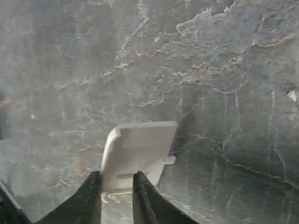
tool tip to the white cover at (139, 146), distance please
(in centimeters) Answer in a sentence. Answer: The white cover at (139, 146) sits 2.2 centimeters from the gripper's fingertips.
